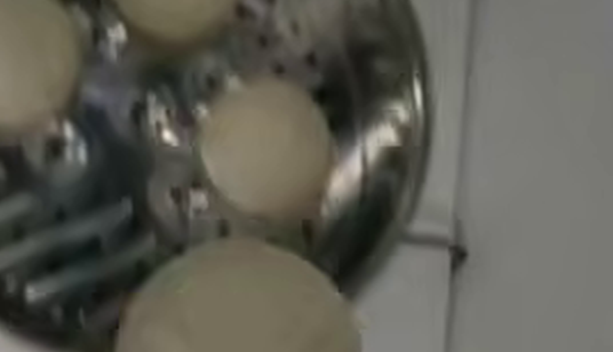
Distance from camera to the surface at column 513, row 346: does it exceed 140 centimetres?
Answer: No
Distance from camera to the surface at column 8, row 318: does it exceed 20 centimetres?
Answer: Yes
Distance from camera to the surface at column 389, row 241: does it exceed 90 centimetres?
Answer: No
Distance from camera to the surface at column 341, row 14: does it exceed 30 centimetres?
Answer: Yes
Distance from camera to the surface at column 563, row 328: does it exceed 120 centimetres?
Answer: No
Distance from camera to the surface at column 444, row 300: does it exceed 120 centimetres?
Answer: No
